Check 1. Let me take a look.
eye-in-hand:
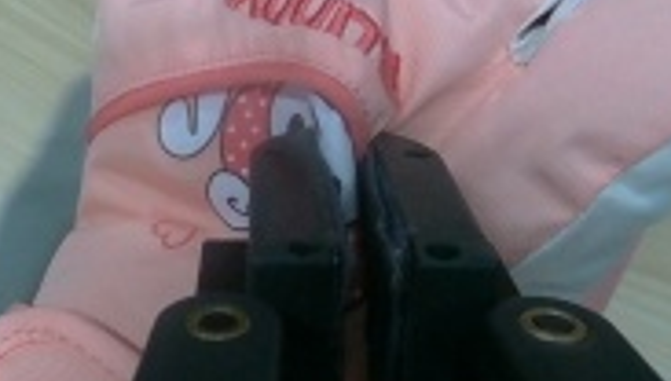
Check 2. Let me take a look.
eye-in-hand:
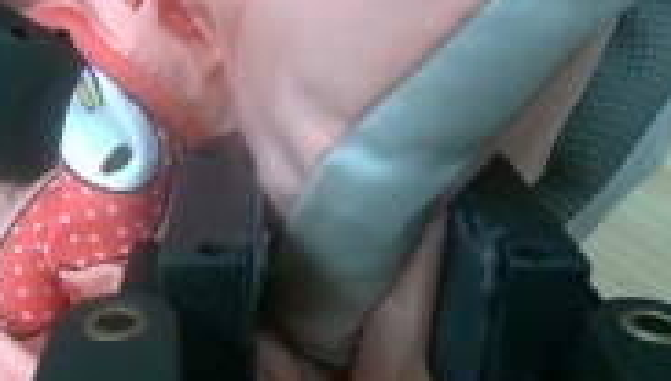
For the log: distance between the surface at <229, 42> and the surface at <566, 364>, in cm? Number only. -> 5.0
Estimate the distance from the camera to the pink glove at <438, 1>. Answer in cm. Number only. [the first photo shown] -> 12.5
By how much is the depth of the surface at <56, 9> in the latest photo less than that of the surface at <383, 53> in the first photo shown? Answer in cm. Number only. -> 2.8
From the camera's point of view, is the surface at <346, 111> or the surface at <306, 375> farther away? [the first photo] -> surface at <346, 111>
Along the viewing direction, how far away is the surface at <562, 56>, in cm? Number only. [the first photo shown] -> 11.1
